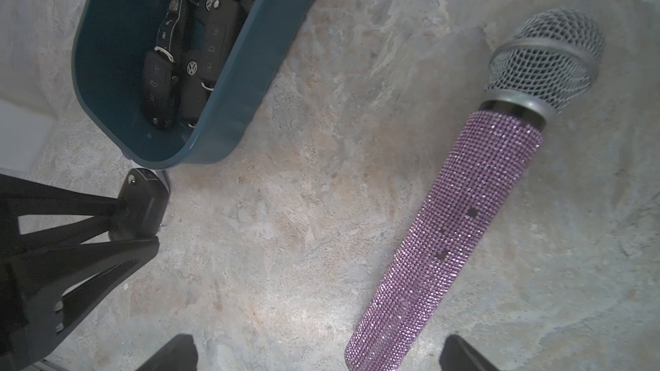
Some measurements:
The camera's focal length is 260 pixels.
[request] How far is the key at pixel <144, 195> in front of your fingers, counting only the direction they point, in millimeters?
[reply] 116 mm
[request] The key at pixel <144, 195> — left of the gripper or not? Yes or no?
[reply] yes
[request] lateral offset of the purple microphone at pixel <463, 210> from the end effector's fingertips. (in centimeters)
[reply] 8.6 cm to the right
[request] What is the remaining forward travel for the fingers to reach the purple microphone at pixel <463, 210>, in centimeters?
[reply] 7.1 cm
